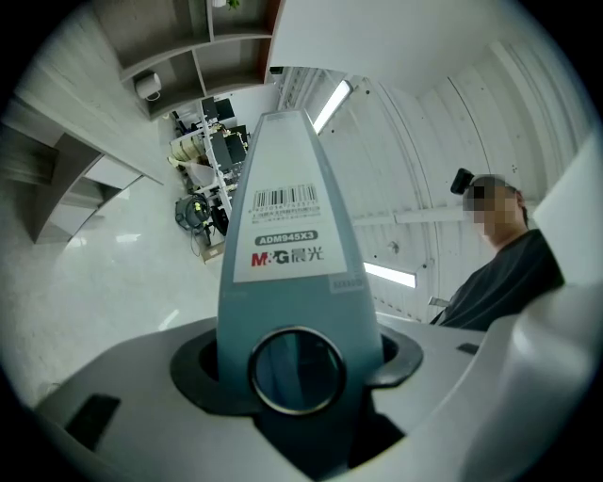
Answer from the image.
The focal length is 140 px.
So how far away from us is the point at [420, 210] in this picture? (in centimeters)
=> The distance between the lens and the point at [420, 210] is 149.8 centimeters.
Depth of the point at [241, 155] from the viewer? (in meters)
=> The camera is separated from the point at [241, 155] by 2.202 meters.
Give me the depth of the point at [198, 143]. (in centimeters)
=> The camera sees the point at [198, 143] at a depth of 205.2 centimeters.
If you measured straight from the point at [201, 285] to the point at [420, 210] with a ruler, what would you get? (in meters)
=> The real-world distance between the point at [201, 285] and the point at [420, 210] is approximately 3.166 meters.
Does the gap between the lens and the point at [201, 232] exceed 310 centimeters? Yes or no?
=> no
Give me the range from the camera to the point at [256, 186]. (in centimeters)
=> The point at [256, 186] is at a depth of 10.0 centimeters.
